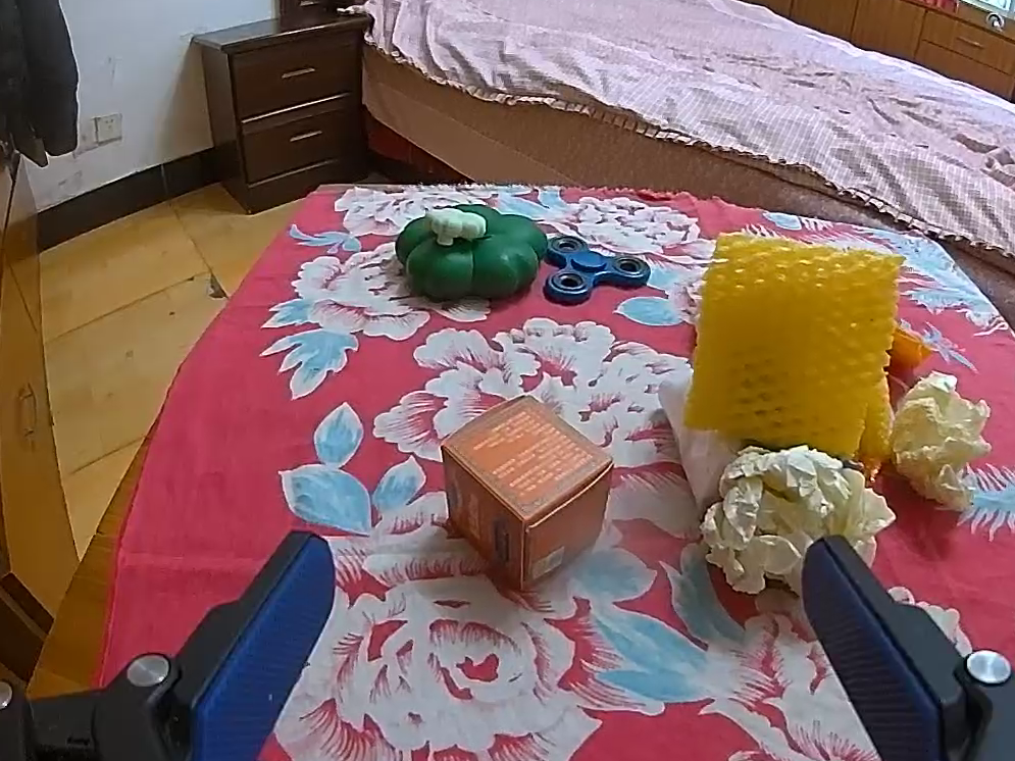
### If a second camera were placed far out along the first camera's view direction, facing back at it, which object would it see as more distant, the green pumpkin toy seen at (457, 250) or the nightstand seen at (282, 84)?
the green pumpkin toy

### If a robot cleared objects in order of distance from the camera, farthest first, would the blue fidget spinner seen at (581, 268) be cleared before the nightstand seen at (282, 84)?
no

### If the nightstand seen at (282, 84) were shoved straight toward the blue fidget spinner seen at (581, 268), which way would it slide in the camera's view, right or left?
right

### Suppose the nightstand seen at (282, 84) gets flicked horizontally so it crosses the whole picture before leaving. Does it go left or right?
right

